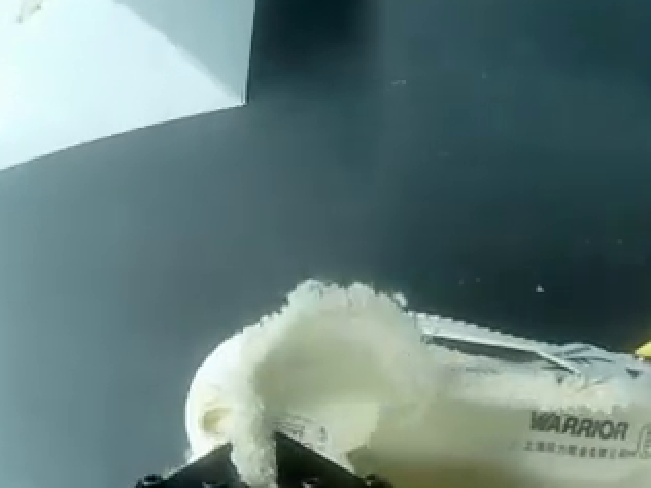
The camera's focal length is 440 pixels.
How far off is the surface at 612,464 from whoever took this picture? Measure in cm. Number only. 14.6
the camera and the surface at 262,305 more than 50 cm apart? No.
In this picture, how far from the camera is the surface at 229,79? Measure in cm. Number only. 25.6
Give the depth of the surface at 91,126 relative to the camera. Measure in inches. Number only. 11.5
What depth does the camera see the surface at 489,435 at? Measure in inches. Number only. 6.2
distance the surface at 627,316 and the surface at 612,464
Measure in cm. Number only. 7.5
